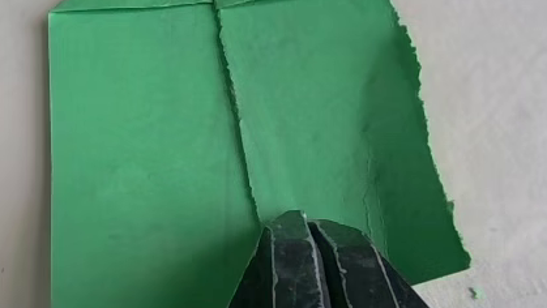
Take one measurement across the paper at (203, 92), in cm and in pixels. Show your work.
Physical span ~ 8.6 cm
Endpoints: (52, 118), (413, 58)
Span in pixels = sqrt((413 - 52)**2 + (118 - 58)**2) = 366 px
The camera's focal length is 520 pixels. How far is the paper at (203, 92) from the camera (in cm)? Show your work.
Depth = focal length * physical span / span in pixels = 520 * 8.6 / 366 = 12.2 cm
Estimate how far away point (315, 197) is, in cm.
11.1
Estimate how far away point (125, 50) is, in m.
0.125
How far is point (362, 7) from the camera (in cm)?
12.8
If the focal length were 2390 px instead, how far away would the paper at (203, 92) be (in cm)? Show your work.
Depth = focal length * physical span / span in pixels = 2390 * 8.6 / 366 = 56.2 cm
